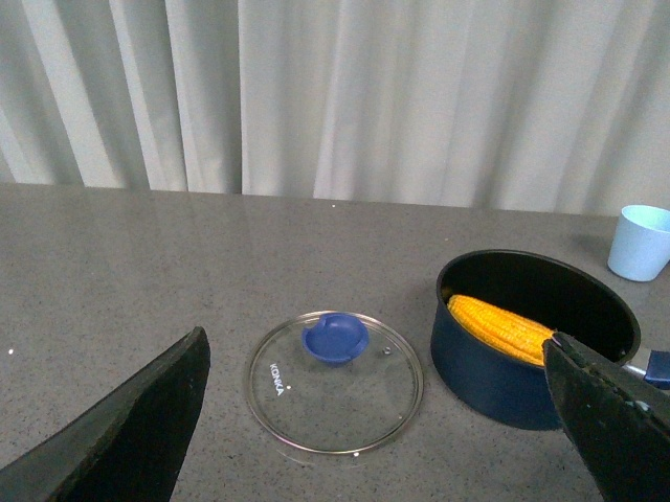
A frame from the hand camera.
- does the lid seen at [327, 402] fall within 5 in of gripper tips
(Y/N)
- N.
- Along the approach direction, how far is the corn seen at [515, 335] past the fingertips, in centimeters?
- 18.8 cm.
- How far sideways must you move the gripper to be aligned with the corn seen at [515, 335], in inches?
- 5.6 in to the right.
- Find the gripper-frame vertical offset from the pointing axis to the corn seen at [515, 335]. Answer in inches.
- 6.2 in down.
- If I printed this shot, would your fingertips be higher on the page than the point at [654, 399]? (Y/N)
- Y.
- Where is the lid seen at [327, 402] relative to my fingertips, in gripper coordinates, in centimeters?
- 1.5 cm to the left, 23.2 cm down, 18.3 cm forward.
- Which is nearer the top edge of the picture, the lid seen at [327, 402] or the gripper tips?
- The gripper tips.
